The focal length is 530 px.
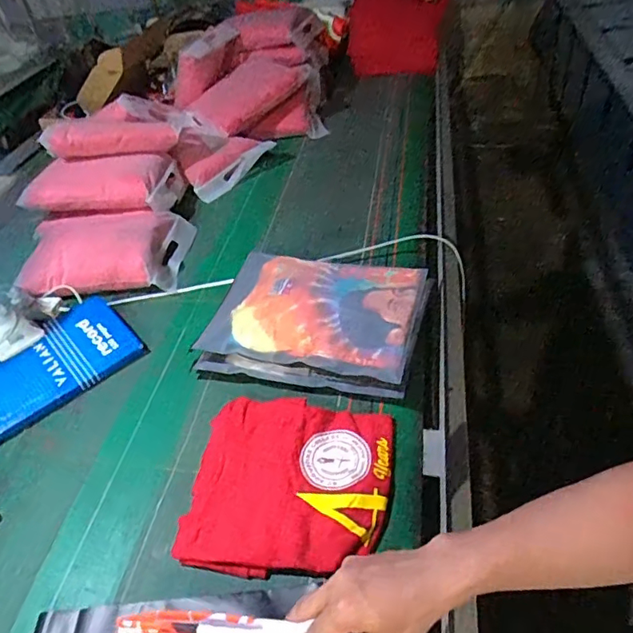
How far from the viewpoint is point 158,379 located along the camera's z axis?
87.7cm

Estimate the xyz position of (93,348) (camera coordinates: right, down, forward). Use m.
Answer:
(-0.379, 0.055, 0.894)

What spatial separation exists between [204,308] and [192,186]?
0.449m

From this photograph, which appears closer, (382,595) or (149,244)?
(382,595)

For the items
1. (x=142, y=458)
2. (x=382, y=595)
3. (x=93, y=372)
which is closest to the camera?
(x=382, y=595)

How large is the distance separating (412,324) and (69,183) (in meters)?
0.799

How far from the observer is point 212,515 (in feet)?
2.168

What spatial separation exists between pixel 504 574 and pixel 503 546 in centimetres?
2.2

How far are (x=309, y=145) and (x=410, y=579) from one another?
123.3 centimetres

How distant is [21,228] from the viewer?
115.1 cm

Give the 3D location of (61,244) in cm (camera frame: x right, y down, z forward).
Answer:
(-49.7, -14.1, 102.8)

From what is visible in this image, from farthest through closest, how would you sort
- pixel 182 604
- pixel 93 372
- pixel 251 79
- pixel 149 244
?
1. pixel 251 79
2. pixel 149 244
3. pixel 93 372
4. pixel 182 604

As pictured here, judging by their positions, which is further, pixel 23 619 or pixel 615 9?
pixel 615 9

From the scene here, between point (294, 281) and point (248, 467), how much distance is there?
325 mm

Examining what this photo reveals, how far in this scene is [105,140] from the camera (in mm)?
1173

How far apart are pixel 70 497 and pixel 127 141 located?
798 mm

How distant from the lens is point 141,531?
673 mm

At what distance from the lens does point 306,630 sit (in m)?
0.464

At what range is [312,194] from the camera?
1.300 metres

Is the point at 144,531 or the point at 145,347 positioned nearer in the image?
the point at 144,531

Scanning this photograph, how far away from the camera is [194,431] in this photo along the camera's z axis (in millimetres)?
778

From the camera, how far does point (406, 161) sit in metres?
1.215

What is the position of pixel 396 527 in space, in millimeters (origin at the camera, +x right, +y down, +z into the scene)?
(97, 257, 642)
